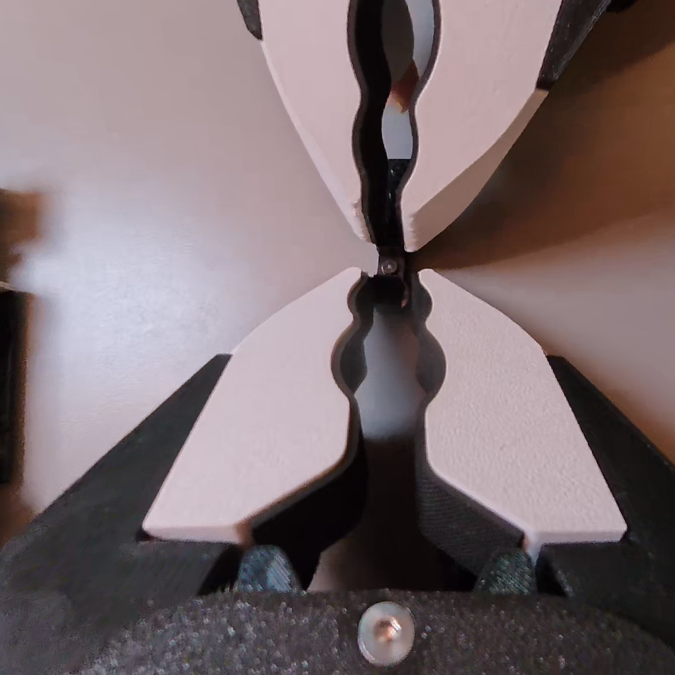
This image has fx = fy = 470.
Query: Could you work out the distance between point (335,492) and point (82,421), in cm?
Result: Straight-line distance, point (335,492) to point (82,421): 12.5 cm.
Query: From where this photo was taken, how far away is point (239,38), in cm?
Result: The camera depth at point (239,38) is 18.0 cm.
Query: I want to know how far point (106,165) is from the camera. (in cm)
Result: The range from the camera to point (106,165) is 18.4 cm.
